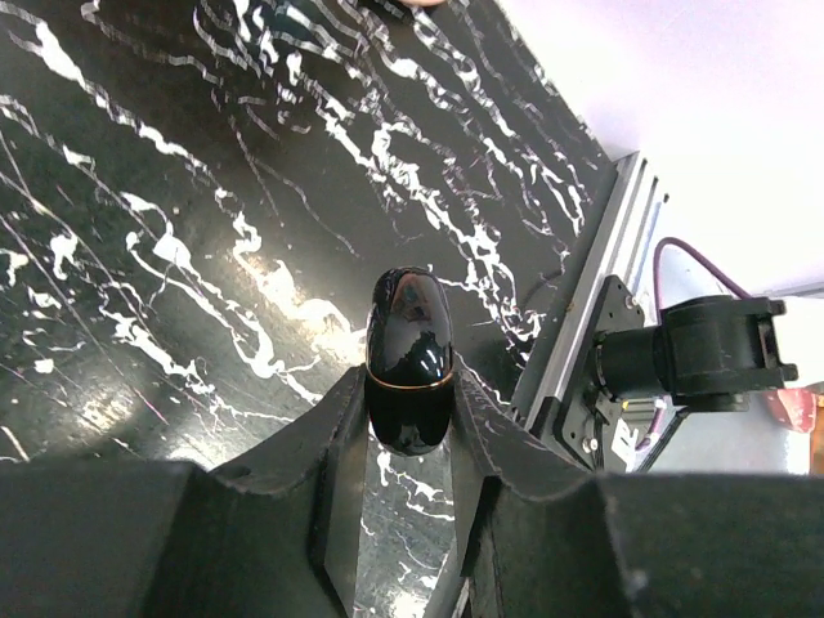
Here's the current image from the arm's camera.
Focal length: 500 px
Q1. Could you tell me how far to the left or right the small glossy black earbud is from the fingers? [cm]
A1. I'd say 0.1 centimeters to the right.

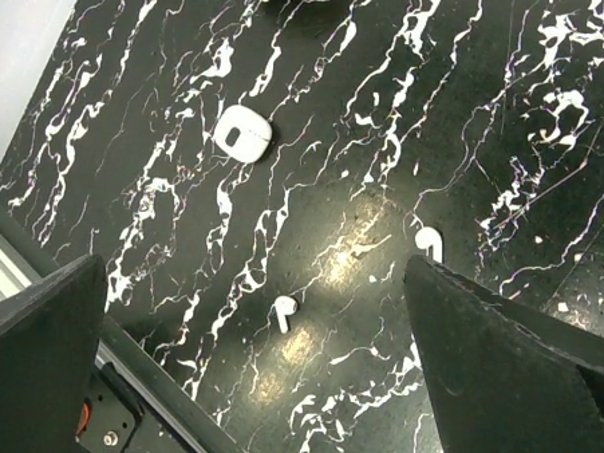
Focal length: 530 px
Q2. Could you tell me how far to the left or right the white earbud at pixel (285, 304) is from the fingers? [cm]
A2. I'd say 2.7 centimeters to the right.

